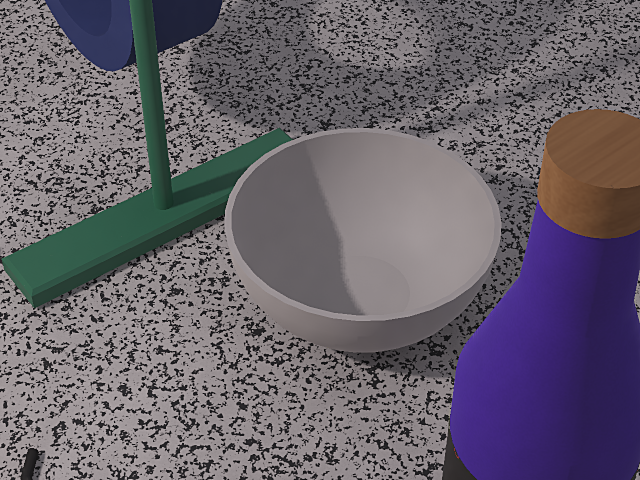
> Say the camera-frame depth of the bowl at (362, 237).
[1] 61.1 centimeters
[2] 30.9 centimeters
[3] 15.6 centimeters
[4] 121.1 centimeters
1
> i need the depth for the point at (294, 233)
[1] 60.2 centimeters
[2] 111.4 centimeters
1
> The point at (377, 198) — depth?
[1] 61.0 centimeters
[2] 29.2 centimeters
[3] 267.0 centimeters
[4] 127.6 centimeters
1
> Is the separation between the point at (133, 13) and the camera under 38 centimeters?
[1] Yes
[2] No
2
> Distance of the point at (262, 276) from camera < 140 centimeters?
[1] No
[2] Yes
2
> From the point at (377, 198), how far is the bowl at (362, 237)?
2.0 centimeters.
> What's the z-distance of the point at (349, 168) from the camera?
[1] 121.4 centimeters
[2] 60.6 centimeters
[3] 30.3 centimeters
2
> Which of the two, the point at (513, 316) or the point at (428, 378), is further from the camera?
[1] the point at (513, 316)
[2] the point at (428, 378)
2
